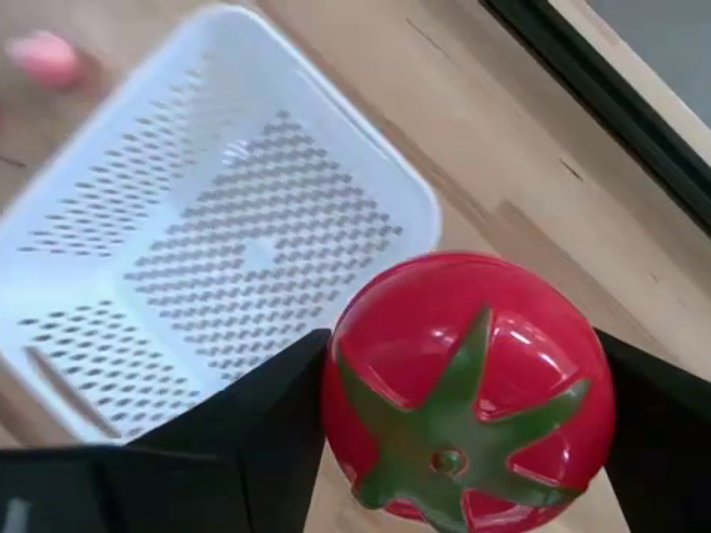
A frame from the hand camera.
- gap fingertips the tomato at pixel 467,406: 3.2 cm
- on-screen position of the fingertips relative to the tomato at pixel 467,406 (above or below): above
